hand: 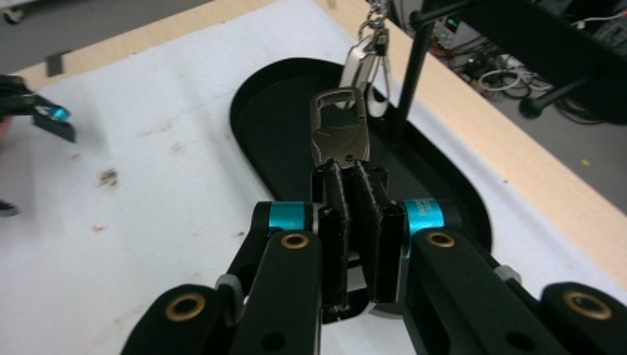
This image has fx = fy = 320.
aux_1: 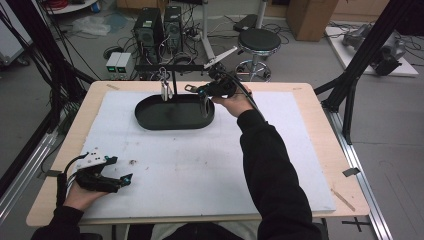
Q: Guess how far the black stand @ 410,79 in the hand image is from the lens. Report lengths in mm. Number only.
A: 253
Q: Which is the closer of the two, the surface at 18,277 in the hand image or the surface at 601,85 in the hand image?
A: surface at 601,85 in the hand image
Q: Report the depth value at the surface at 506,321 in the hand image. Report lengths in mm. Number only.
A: 47
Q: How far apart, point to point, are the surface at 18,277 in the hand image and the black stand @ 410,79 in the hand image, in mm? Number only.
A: 375
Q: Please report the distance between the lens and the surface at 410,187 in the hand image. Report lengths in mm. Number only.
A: 312
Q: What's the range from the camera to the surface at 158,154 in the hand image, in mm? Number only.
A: 342
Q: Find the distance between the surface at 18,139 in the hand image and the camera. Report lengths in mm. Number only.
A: 358
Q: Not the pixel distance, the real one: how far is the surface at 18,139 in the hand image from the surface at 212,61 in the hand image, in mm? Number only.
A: 234
